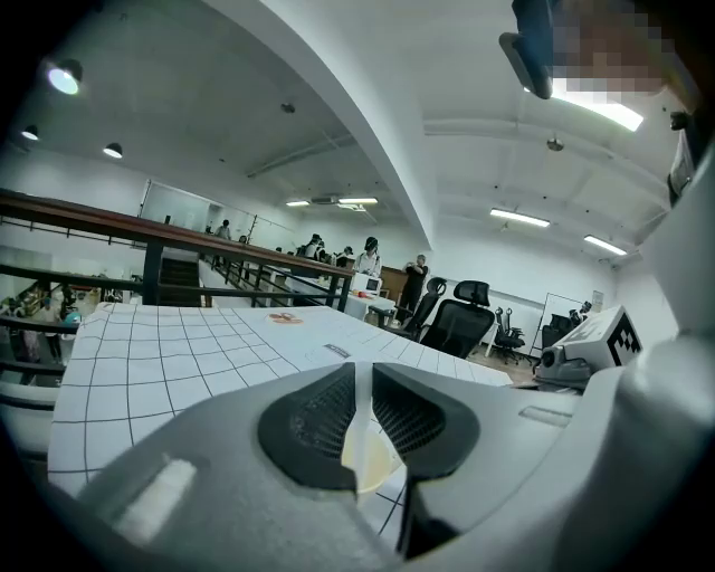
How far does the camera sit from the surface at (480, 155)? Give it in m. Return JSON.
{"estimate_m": 2.03}
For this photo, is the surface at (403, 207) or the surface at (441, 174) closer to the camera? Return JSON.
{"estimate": "surface at (403, 207)"}
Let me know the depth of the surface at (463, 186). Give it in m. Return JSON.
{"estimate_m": 2.97}
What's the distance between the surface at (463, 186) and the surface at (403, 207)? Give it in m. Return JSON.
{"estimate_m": 1.93}
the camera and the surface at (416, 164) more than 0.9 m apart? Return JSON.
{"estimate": true}
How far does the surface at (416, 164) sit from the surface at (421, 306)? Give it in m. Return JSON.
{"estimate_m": 1.97}
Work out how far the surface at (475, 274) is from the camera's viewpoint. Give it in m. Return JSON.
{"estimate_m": 3.71}
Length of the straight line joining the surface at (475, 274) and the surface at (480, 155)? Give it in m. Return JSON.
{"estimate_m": 2.67}
